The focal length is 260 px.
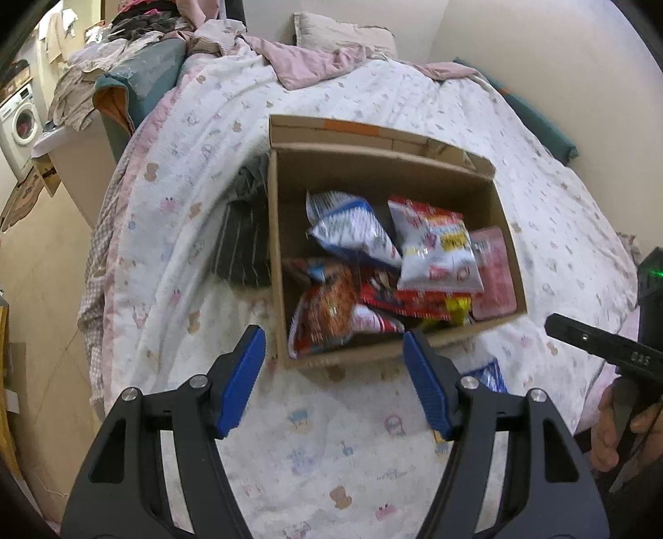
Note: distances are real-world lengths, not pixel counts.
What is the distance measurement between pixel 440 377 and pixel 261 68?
76.7cm

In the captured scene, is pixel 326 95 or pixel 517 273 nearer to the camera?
pixel 517 273

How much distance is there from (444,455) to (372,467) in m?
0.09

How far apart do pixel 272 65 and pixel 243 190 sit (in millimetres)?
566

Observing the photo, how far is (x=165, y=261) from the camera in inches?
10.25

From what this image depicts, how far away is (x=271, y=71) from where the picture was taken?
549 mm

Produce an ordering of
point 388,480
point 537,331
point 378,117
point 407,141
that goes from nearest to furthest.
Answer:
1. point 388,480
2. point 537,331
3. point 407,141
4. point 378,117

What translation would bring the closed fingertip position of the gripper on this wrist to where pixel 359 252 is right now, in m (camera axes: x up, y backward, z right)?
(0.047, -0.097, 0.023)

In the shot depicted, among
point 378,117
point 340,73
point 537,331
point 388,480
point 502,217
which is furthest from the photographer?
point 340,73

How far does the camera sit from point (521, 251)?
0.38m

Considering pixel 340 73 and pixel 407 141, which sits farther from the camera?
pixel 340 73

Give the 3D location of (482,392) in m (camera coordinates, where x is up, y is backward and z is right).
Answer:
(-0.042, -0.066, 0.049)

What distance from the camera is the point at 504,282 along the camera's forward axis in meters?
0.26

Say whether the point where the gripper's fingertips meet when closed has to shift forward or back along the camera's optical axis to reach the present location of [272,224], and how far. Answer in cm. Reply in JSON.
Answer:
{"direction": "forward", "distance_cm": 5.9}

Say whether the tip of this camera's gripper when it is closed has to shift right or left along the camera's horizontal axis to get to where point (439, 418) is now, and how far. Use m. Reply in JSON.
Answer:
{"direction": "right", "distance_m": 0.034}

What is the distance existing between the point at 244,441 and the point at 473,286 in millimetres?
274

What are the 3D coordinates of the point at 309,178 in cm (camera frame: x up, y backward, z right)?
(9.0, -25.2, -2.5)

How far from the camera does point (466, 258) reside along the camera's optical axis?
0.736ft

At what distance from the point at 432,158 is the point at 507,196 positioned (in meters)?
0.22

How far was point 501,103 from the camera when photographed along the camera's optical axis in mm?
785

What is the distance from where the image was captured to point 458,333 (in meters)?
0.22

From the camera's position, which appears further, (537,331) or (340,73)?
(340,73)

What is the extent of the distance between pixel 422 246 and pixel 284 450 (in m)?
0.24

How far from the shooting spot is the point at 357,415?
22.7cm

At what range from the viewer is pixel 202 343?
0.23 m

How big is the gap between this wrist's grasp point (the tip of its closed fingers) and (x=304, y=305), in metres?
0.09

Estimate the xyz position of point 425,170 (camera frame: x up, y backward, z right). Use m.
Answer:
(0.106, -0.256, 0.102)
